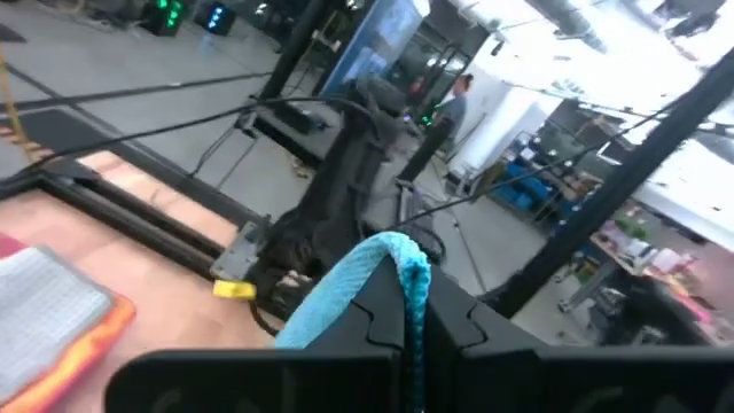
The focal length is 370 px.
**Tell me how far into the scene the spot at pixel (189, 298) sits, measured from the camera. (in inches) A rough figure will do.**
approximately 22 inches

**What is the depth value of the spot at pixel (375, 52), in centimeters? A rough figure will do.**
approximately 116 centimeters

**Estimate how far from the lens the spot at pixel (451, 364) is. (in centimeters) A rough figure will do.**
approximately 6 centimeters

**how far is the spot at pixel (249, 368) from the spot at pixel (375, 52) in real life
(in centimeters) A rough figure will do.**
approximately 124 centimeters

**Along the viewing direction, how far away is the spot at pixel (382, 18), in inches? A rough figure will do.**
approximately 44 inches

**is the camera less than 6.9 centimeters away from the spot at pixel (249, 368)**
yep

